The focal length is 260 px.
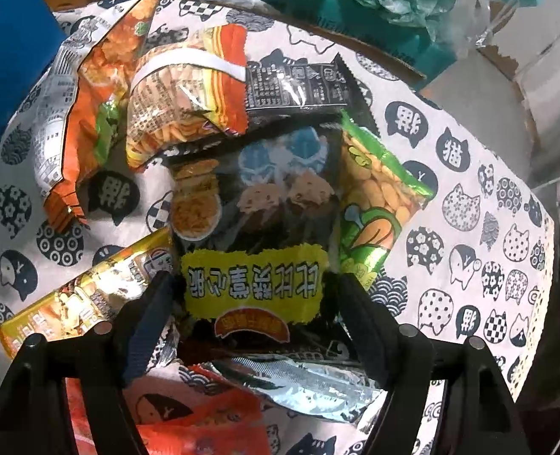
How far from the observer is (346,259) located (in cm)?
11.8

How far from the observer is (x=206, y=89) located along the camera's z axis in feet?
0.368

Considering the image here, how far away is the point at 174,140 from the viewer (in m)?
0.137

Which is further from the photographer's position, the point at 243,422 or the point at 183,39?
the point at 183,39

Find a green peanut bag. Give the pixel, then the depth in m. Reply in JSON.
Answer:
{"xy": [380, 198], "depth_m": 0.122}

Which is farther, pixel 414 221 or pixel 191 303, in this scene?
pixel 414 221

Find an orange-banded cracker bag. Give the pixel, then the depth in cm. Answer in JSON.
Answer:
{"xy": [189, 96], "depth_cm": 11.1}

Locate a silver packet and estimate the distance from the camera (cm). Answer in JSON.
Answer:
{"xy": [308, 385], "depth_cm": 13.2}

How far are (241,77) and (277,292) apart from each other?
113 millimetres

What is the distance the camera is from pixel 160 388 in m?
0.135

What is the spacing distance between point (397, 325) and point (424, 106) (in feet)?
0.605

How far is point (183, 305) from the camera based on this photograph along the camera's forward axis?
4.15 inches

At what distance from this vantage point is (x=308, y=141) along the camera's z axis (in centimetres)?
11.1

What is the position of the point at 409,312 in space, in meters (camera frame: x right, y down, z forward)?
(0.100, 0.066, 0.177)

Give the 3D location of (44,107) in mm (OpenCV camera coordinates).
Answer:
(-116, -58, 80)

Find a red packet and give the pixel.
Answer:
(206,441)

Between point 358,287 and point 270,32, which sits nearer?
point 358,287

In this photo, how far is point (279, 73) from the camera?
0.143 meters

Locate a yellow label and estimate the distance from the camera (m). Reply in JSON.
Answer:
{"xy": [253, 283], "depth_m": 0.097}

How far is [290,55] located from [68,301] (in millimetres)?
225

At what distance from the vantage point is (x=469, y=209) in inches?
7.36

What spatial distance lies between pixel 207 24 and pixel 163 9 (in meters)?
0.050
